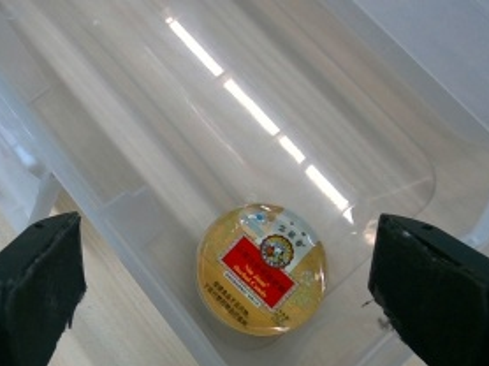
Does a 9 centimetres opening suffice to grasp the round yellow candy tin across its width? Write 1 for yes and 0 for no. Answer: 1
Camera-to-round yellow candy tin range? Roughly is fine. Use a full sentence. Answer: The range from the camera to the round yellow candy tin is 20 centimetres.
